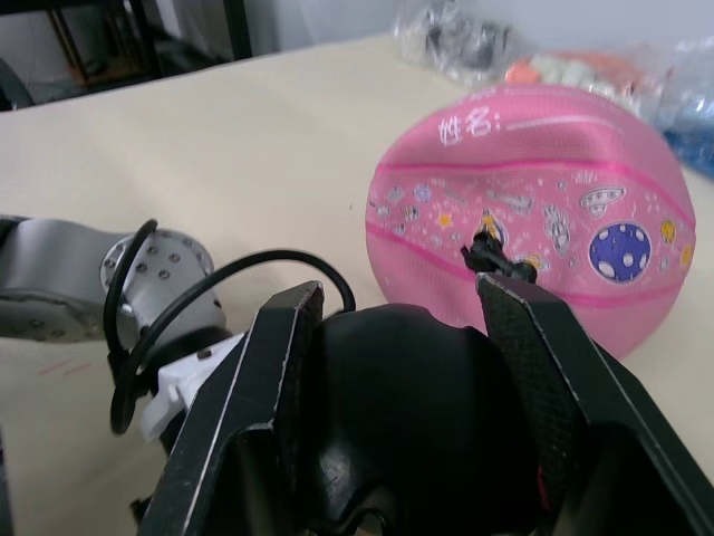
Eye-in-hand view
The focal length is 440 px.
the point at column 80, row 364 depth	12.0 in
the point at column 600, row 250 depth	7.8 in
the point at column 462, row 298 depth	9.4 in
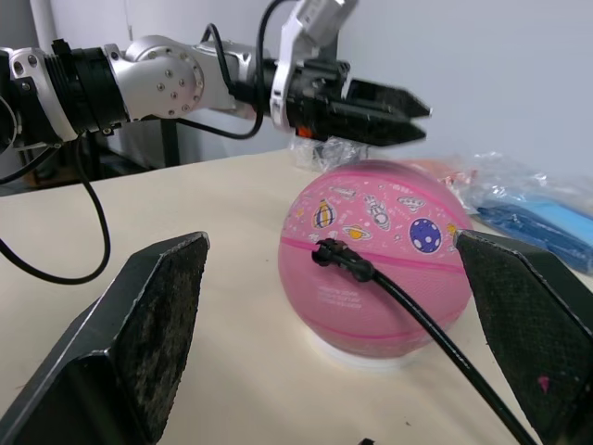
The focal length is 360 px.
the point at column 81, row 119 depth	10.6 in
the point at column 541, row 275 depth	2.7 in
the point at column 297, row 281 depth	11.7 in
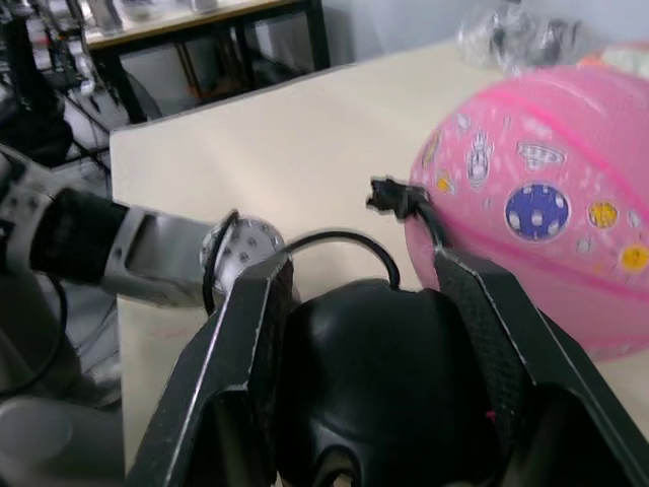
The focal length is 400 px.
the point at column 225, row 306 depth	2.9 in
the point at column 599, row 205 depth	6.9 in
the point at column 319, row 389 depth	2.9 in
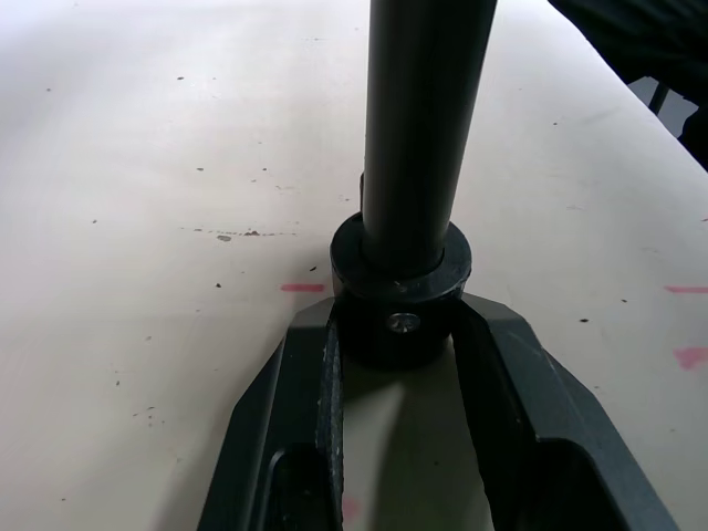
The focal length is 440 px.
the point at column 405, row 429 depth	3.5 in
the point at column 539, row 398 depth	2.4 in
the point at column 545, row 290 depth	4.6 in
